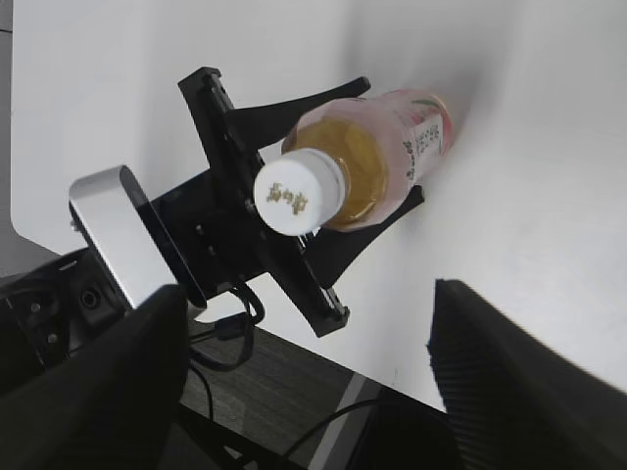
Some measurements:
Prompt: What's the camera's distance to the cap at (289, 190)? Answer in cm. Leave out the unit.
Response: 16.7

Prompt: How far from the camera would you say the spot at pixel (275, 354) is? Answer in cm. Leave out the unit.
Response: 140.5

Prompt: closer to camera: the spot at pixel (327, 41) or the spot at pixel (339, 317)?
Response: spot at pixel (339, 317)

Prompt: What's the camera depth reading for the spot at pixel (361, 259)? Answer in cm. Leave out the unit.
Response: 42.3

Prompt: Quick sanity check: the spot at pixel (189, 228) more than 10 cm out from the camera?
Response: yep

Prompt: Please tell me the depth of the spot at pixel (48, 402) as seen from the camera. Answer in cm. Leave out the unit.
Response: 7.1

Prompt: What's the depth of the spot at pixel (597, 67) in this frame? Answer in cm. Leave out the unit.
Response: 31.3

